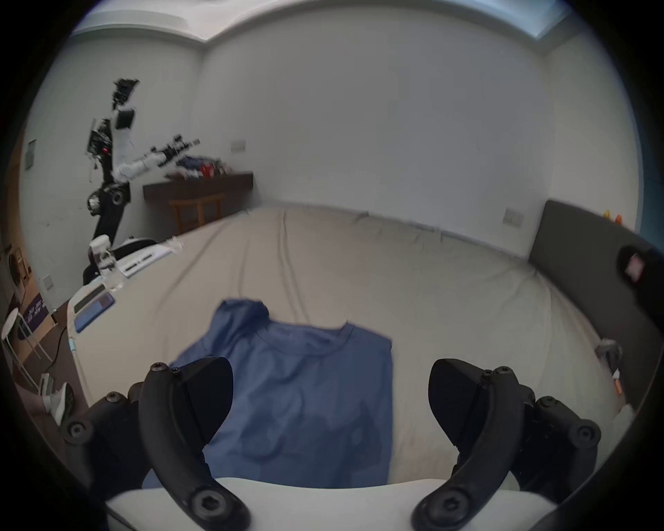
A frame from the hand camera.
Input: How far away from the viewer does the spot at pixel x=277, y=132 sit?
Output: 121.1 centimetres
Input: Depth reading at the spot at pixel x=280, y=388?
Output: 23.9 centimetres
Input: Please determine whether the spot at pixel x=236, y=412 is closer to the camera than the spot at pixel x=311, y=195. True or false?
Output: True
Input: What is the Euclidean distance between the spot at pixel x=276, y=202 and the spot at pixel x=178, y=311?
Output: 127.8 centimetres
